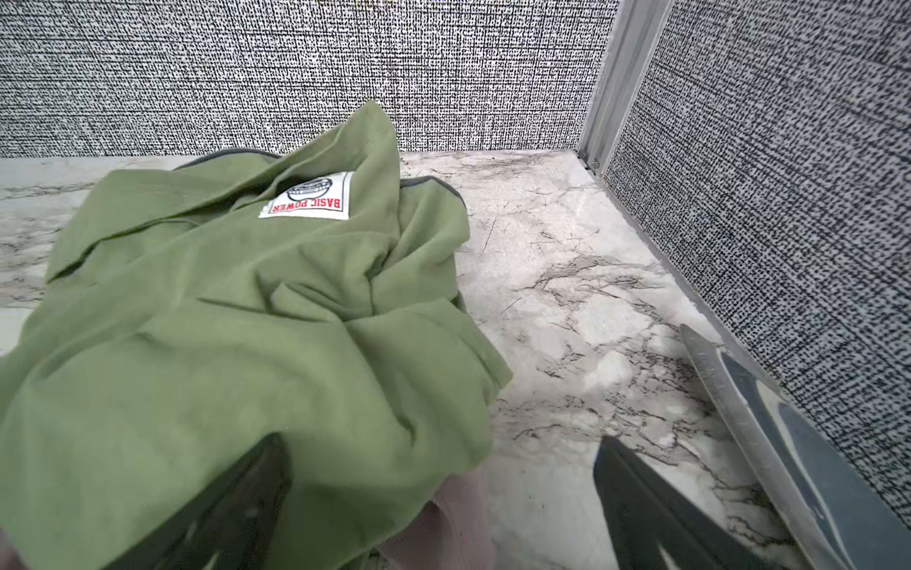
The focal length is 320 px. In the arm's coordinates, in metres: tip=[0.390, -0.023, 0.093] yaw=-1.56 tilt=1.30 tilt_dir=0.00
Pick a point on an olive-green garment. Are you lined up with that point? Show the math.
Olive-green garment: pixel (216, 327)
Spot straight below the gripper: (439, 456)
Offset right in the image: about -0.065 m
Offset up in the image: about 0.024 m
Image right, in the arm's axes = (cos(yaw), sin(yaw)) = (cos(-1.56), sin(-1.56)) = (0.011, -1.000)
Image up, in the arm's axes = (-sin(yaw), cos(yaw)) = (1.000, 0.011)
Move = offset right * image right + offset up * image up = -0.065 * (0.011, -1.000) + 0.024 * (1.000, 0.011) = (0.023, 0.065) m
Goal = tip + move = (0.390, -0.023) + (0.023, 0.065) = (0.413, 0.042) m
Distance to move = sqrt(0.023^2 + 0.065^2) = 0.069 m
Lined up (within 0.02 m)? 0.069 >= 0.02, so no
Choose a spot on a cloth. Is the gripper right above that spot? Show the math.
Cloth: pixel (444, 541)
Spot straight below the gripper: (439, 456)
Offset right in the image: about 0.003 m
Offset up in the image: about -0.008 m
Image right, in the arm's axes = (cos(yaw), sin(yaw)) = (cos(-1.56), sin(-1.56)) = (0.011, -1.000)
Image up, in the arm's axes = (-sin(yaw), cos(yaw)) = (1.000, 0.011)
Move = offset right * image right + offset up * image up = 0.003 * (0.011, -1.000) + (-0.008) * (1.000, 0.011) = (-0.008, -0.003) m
Goal = tip + move = (0.390, -0.023) + (-0.008, -0.003) = (0.382, -0.026) m
Distance to move = sqrt((-0.008)^2 + (-0.003)^2) = 0.009 m
Lined up (within 0.02 m)? 0.009 < 0.02, so yes
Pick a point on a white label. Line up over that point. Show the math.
White label: pixel (314, 198)
Spot straight below the gripper: (439, 456)
Offset right in the image: about -0.060 m
Offset up in the image: about 0.100 m
Image right, in the arm's axes = (cos(yaw), sin(yaw)) = (cos(-1.56), sin(-1.56)) = (0.011, -1.000)
Image up, in the arm's axes = (-sin(yaw), cos(yaw)) = (1.000, 0.011)
Move = offset right * image right + offset up * image up = -0.060 * (0.011, -1.000) + 0.100 * (1.000, 0.011) = (0.099, 0.061) m
Goal = tip + move = (0.390, -0.023) + (0.099, 0.061) = (0.489, 0.038) m
Distance to move = sqrt(0.099^2 + 0.061^2) = 0.116 m
Lined up already (within 0.02 m)? 0.116 >= 0.02, so no
